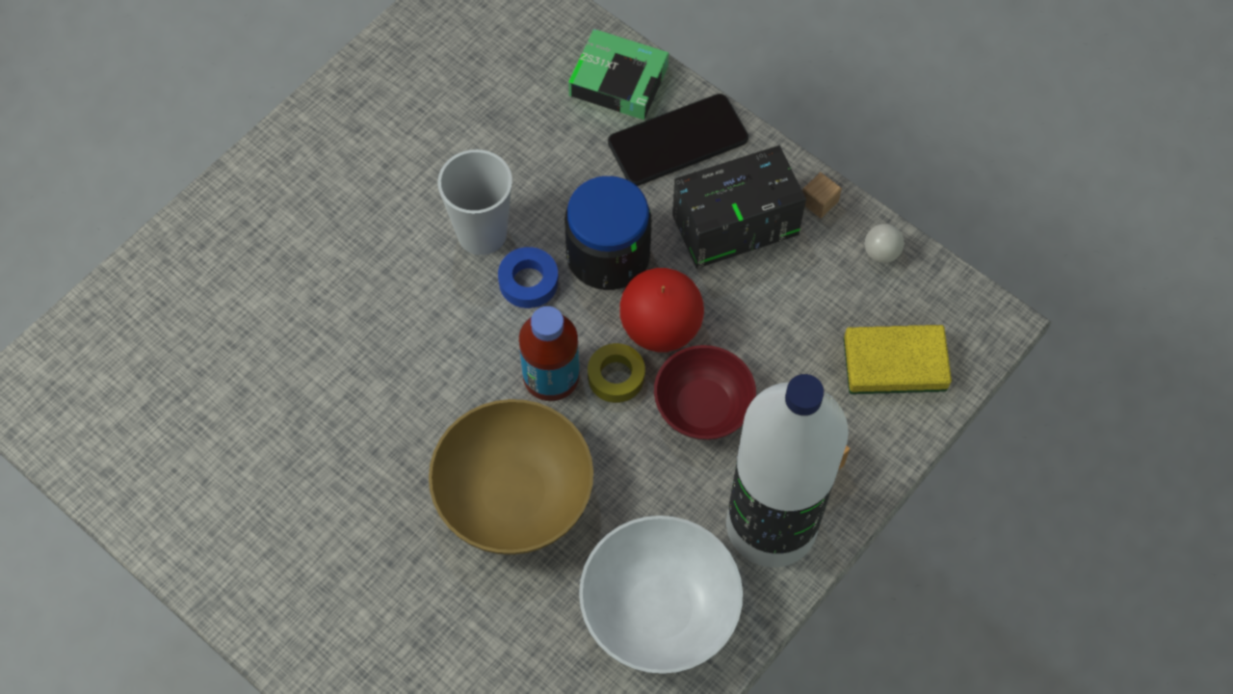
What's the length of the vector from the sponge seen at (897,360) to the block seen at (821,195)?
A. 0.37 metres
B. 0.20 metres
B. 0.20 metres
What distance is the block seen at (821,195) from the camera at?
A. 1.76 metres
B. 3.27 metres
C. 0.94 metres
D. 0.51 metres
A. 1.76 metres
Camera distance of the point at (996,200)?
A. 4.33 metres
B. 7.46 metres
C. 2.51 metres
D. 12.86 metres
C. 2.51 metres
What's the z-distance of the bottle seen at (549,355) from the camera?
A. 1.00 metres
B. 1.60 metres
B. 1.60 metres
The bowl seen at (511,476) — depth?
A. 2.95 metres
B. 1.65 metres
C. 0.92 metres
B. 1.65 metres
